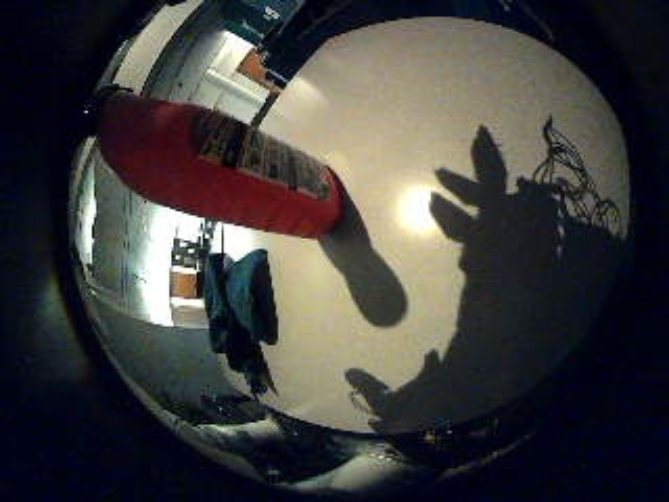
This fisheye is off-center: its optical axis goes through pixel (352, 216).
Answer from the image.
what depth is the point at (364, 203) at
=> 12.6 cm
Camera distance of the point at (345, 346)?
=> 10.3 cm
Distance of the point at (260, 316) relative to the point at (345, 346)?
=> 12.8 cm
